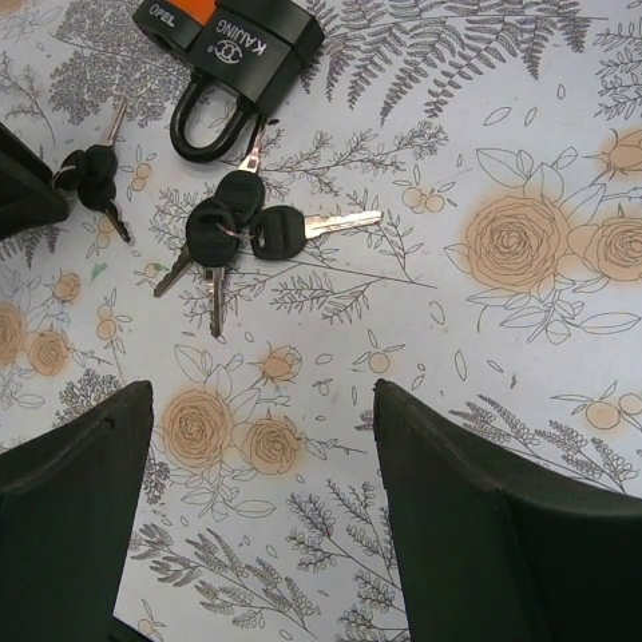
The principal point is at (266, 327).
Q: The black-headed key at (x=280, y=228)'s position minus the fingertip position, in camera axes x forward, y left, z up, units of mm: what is it?
A: (104, -8, 67)
